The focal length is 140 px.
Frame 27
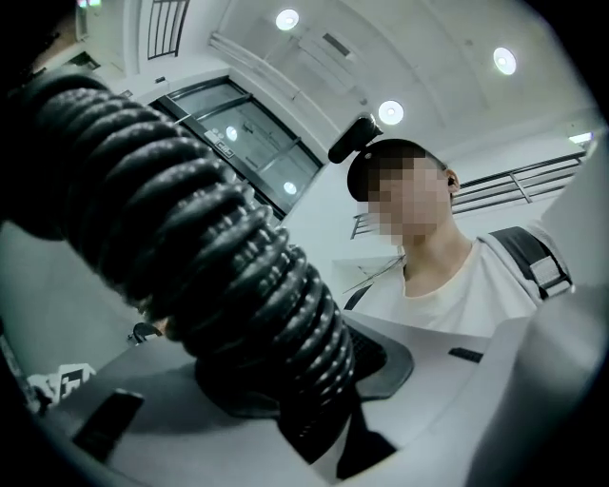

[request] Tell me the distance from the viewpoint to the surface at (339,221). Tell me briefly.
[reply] 313 centimeters, roughly.
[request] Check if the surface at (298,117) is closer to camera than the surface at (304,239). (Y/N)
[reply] N.
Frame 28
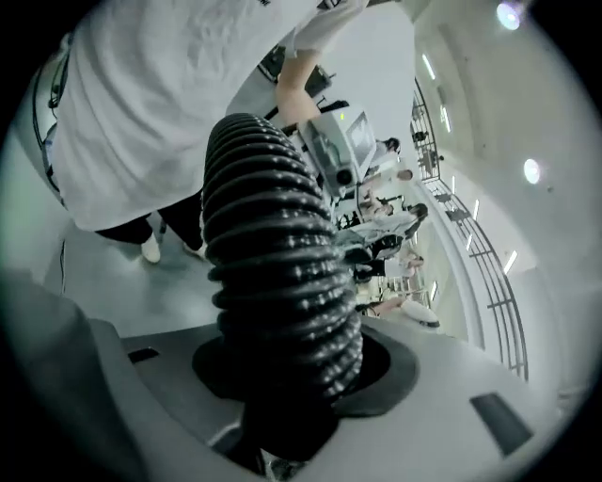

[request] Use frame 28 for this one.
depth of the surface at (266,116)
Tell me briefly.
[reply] It's about 149 centimeters away.
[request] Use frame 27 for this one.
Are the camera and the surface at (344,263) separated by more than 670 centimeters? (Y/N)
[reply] N.
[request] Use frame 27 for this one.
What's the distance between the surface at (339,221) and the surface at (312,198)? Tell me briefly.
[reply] 83 centimeters or so.
